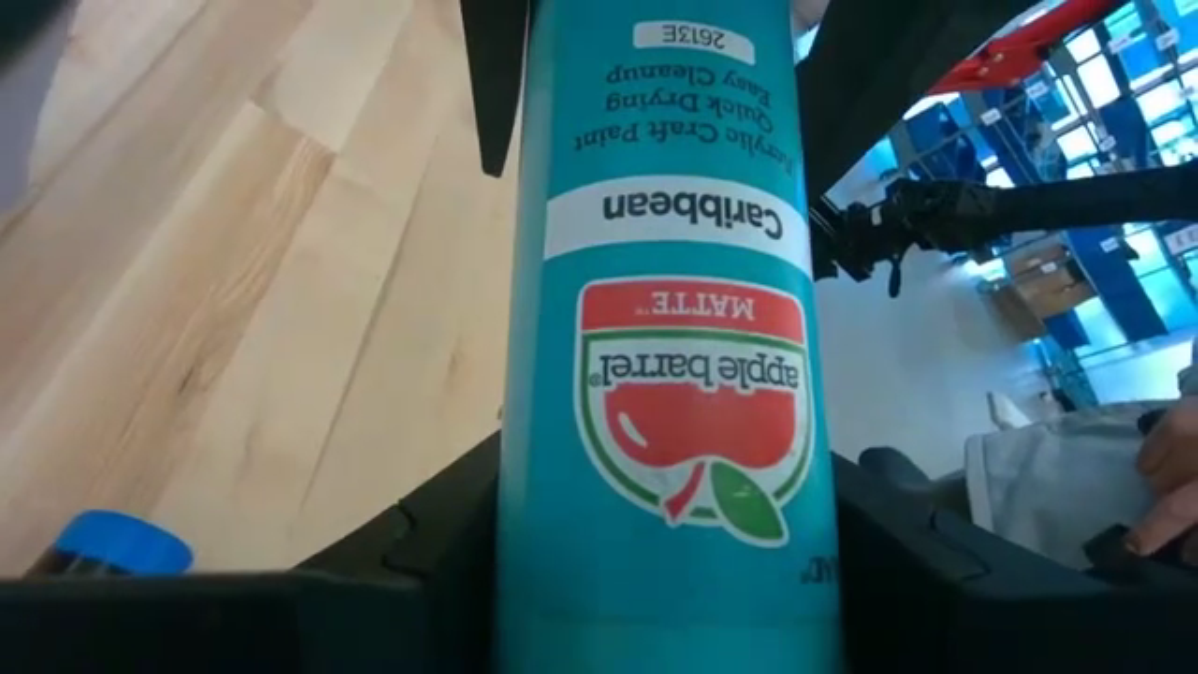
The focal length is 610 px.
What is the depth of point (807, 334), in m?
0.082
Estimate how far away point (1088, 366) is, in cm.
451.5
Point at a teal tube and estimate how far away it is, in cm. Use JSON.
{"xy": [667, 512], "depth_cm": 6.7}
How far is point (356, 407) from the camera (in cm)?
26.1
